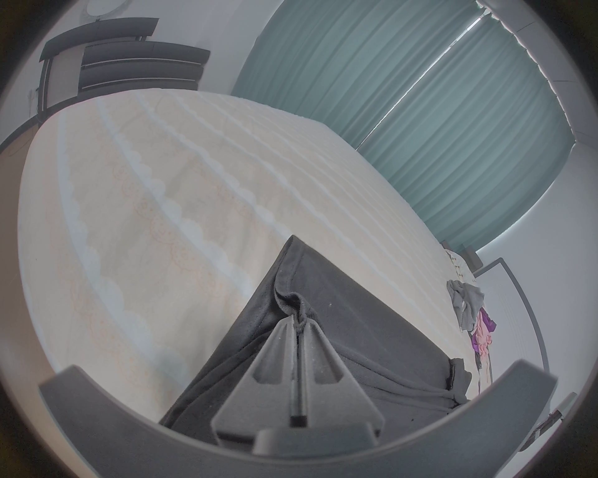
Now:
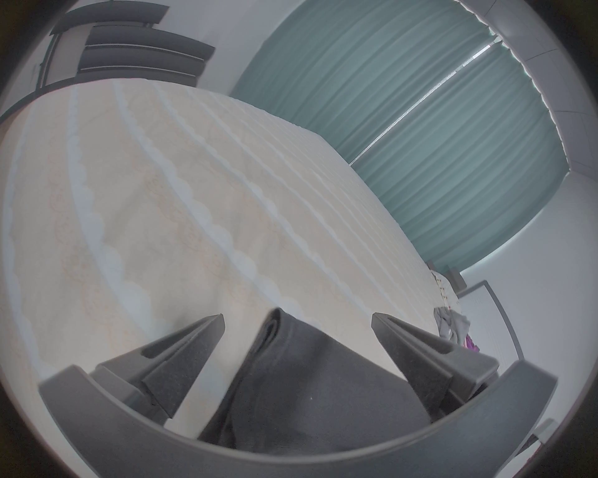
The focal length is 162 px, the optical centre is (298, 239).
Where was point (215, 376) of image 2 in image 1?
[245, 282]
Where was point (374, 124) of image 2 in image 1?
[376, 107]
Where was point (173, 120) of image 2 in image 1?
[195, 120]
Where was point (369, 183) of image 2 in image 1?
[377, 166]
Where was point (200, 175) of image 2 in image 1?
[226, 157]
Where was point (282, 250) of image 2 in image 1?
[294, 208]
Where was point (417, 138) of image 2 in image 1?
[420, 117]
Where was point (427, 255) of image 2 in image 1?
[441, 235]
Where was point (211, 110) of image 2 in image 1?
[223, 110]
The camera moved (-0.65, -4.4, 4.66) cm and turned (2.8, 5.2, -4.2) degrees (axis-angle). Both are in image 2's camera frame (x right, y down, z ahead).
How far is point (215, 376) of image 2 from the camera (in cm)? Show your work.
In image 1: (245, 282)
Lens distortion: too large to triangulate
Depth by eye: about 7.0 cm
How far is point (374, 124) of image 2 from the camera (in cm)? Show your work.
In image 1: (376, 107)
Lens distortion: too large to triangulate
Depth by eye: about 111.4 cm
